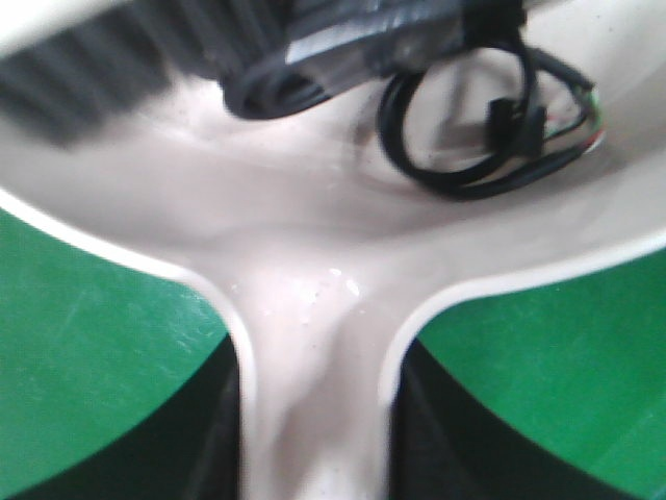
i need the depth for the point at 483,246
I'd estimate 113 mm.

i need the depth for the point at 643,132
I'd estimate 126 mm.

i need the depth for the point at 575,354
I'd estimate 173 mm.

